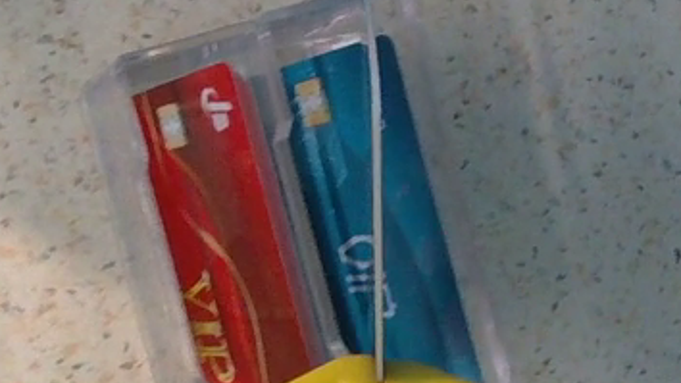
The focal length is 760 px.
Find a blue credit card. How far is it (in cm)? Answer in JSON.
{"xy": [326, 87], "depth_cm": 17.9}
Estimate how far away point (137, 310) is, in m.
0.211
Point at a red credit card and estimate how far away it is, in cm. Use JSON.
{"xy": [210, 164], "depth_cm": 17.7}
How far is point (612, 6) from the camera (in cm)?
23.6
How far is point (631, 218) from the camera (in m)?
0.236
